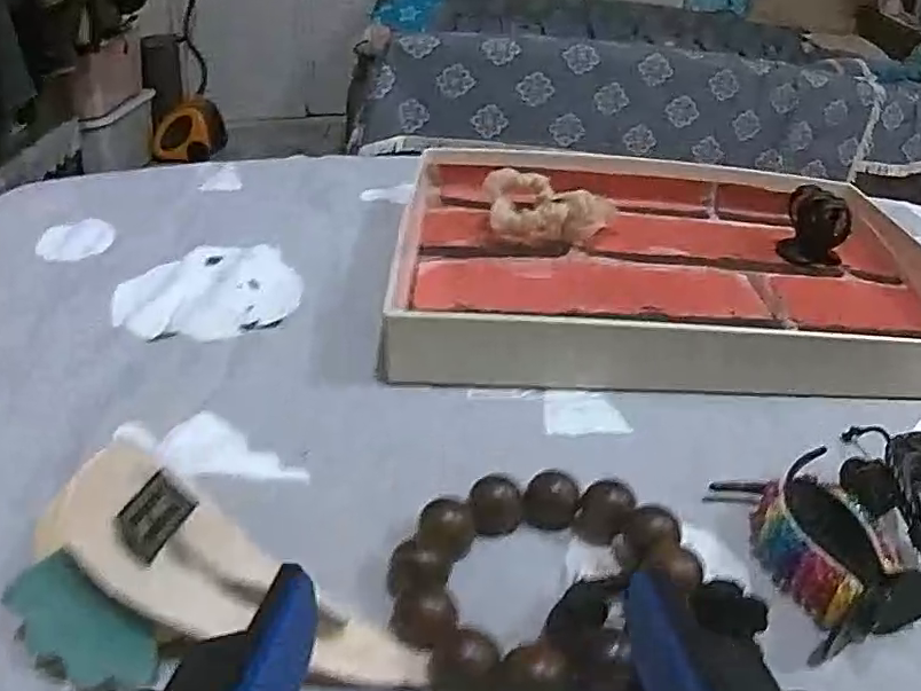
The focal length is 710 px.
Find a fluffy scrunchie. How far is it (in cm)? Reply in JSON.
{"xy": [542, 207], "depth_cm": 43.1}
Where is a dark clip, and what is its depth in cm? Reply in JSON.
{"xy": [817, 225], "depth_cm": 41.2}
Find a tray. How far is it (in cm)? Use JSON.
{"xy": [697, 362], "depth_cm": 29.9}
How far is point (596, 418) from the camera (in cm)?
29.5
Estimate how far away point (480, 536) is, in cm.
23.8
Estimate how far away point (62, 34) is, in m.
1.76
